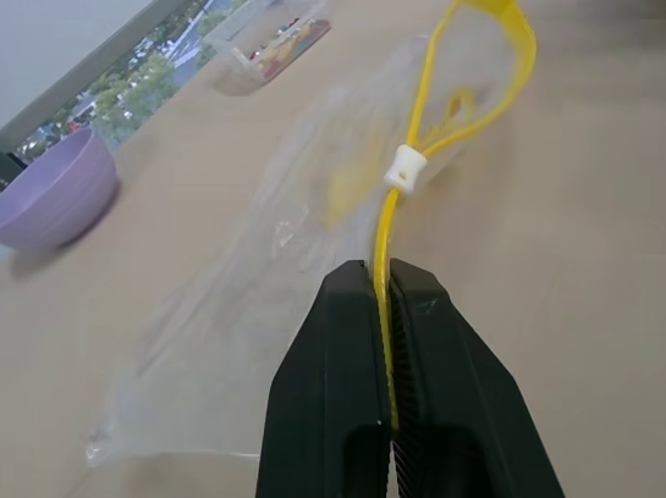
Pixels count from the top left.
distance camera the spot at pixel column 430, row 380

64 millimetres

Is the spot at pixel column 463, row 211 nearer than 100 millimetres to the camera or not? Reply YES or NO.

NO

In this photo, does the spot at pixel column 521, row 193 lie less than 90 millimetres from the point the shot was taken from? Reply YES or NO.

NO

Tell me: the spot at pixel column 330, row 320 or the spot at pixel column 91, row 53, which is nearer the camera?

the spot at pixel column 330, row 320

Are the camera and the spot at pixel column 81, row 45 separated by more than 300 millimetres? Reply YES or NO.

YES

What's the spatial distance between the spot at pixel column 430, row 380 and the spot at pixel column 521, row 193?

129 millimetres

